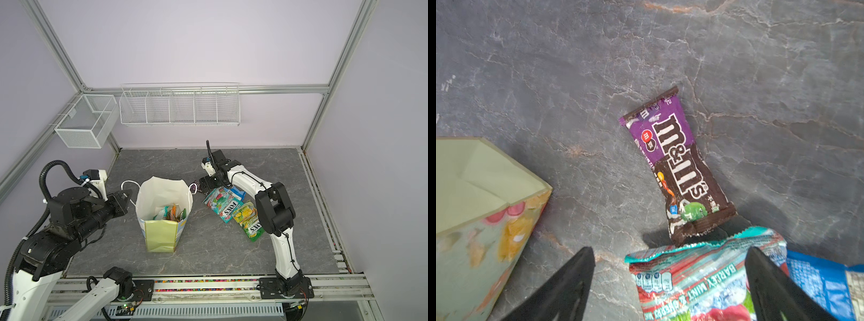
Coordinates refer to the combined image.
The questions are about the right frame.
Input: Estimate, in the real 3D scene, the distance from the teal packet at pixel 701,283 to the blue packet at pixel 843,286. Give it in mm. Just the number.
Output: 89
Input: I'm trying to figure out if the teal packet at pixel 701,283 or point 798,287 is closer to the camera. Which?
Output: point 798,287
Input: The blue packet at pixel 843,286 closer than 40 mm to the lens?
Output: No.
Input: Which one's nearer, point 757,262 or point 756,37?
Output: point 757,262
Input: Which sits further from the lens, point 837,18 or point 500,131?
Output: point 500,131
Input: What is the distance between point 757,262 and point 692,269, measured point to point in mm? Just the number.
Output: 70
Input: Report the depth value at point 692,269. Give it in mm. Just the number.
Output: 137
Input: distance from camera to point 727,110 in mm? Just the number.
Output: 156
